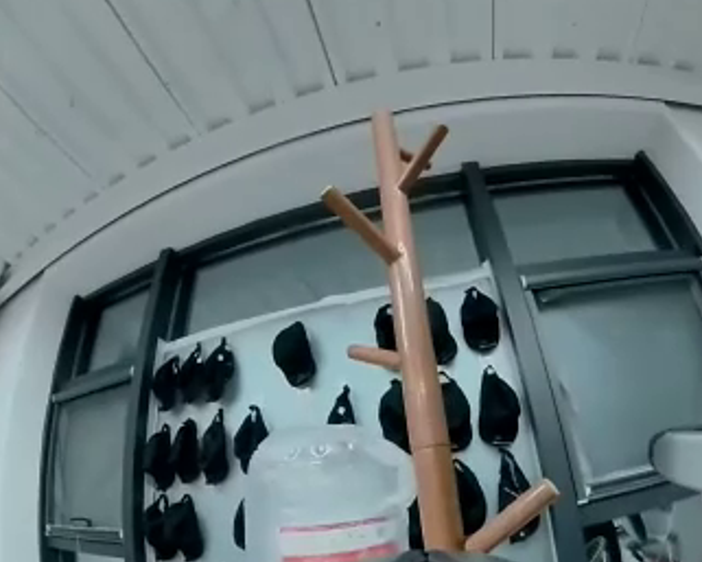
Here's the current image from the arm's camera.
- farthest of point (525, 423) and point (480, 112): point (480, 112)
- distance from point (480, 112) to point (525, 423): 1.27 meters
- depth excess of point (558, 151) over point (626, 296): 0.42 meters
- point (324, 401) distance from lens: 1.18 meters
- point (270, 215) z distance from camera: 1.81 meters
